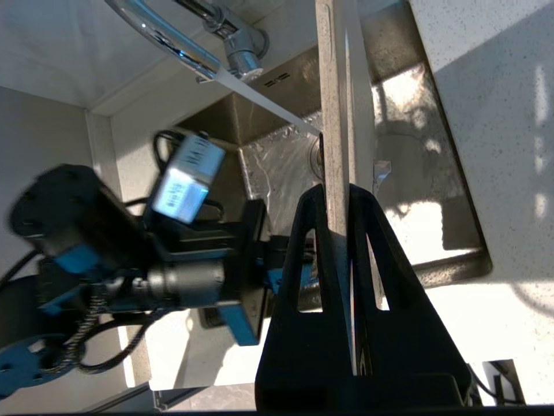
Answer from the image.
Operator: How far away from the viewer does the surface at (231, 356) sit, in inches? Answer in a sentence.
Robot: The depth of the surface at (231, 356) is 26.5 inches.
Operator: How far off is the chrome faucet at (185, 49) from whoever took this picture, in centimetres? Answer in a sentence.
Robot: Measured from the camera, the chrome faucet at (185, 49) is 40.4 centimetres away.
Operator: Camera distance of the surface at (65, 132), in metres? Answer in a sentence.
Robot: The z-distance from the camera to the surface at (65, 132) is 0.858 metres.
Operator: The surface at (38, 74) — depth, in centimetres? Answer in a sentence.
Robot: Seen from the camera, the surface at (38, 74) lies at a depth of 72.0 centimetres.
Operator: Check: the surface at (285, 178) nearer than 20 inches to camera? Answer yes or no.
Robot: no
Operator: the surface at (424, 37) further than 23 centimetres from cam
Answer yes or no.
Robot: yes
